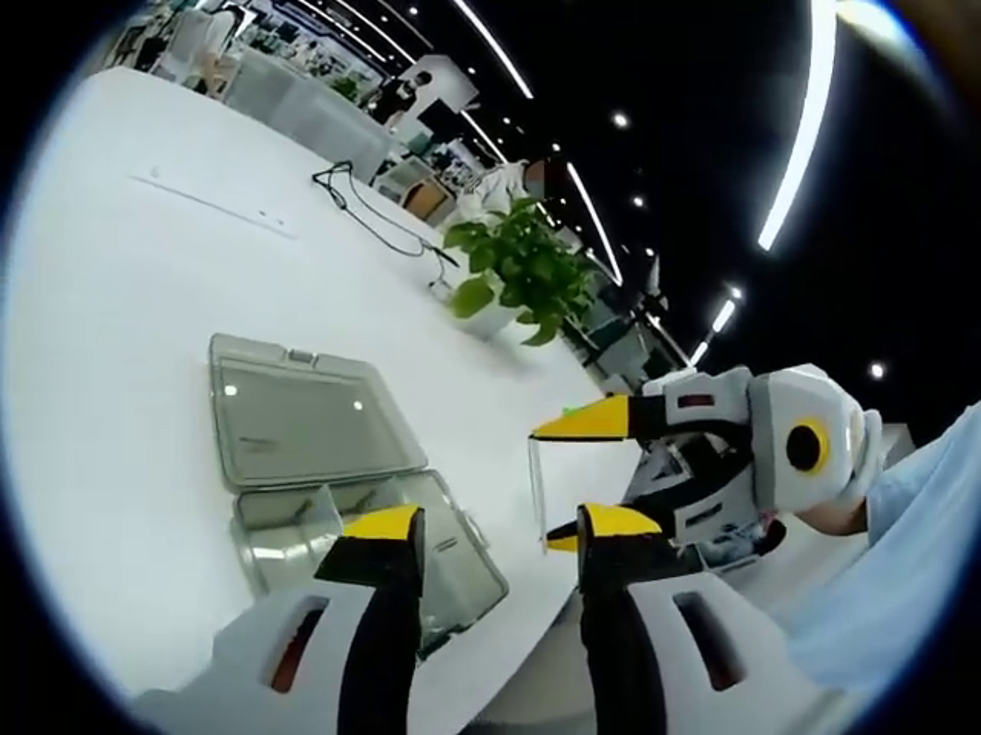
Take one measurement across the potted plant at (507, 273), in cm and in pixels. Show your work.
Physical size ≈ 30.0 cm
Edges: (466, 223), (557, 335)
Size in the image = √((557 − 466)² + (335 − 223)²) = 144 px
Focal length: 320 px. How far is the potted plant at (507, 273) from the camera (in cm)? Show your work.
Depth = focal length × physical size / size in the image = 320 × 30.0 / 144 = 66.7 cm
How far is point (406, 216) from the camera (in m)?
0.993
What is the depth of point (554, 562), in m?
0.339
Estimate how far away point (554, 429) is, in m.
0.148
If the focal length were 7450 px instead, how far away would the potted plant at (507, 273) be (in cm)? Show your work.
Depth = focal length × physical size / size in the image = 7450 × 30.0 / 144 = 1552.1 cm
